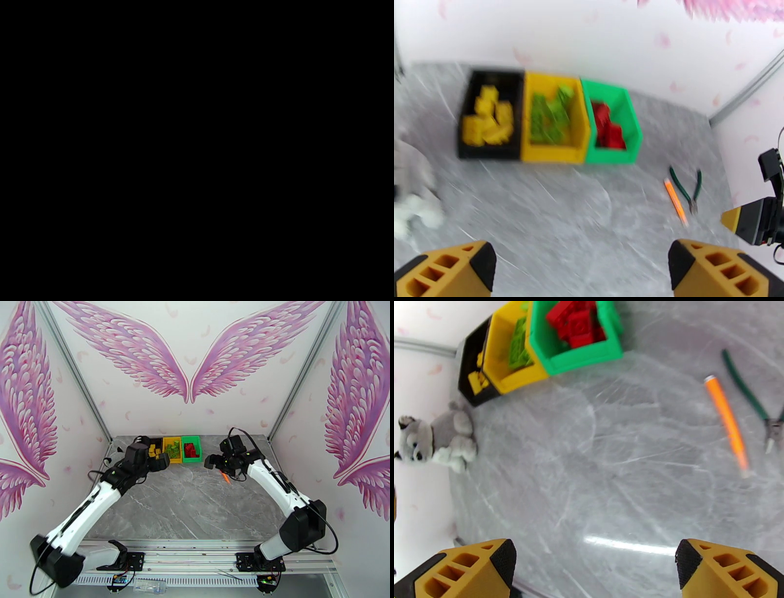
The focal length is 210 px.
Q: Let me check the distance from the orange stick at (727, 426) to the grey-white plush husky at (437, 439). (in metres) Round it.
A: Approximately 0.55 m.
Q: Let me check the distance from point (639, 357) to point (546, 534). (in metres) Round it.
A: Approximately 0.34 m.
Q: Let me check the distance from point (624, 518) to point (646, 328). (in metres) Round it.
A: Approximately 0.28 m.
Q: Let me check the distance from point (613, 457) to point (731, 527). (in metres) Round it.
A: Approximately 0.20 m.
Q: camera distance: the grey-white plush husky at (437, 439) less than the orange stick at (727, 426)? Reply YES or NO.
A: NO.
